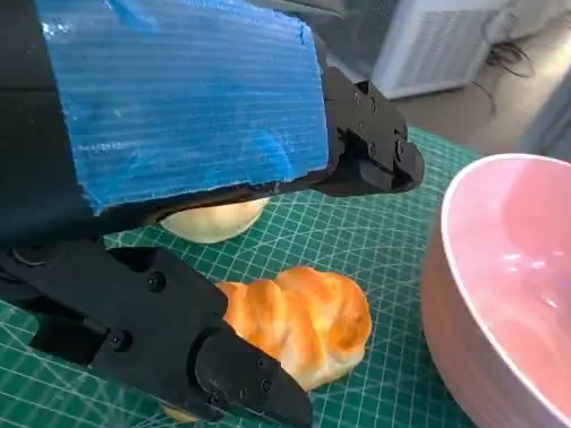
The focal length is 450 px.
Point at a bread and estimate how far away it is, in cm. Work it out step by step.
Pixel: (303, 322)
Opposite edges: (288, 269), (312, 389)
Apparent span = sqrt((312 - 288)^2 + (389 - 269)^2) = 122 px
True span ≈ 6.3 cm
Depth = focal length * true span / apparent span = 450 * 6.3 / 122 = 23.2 cm
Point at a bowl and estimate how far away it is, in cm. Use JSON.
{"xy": [562, 324], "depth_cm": 29.3}
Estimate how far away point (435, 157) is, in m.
0.411
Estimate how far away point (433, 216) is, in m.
0.357
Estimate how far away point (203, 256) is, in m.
0.271
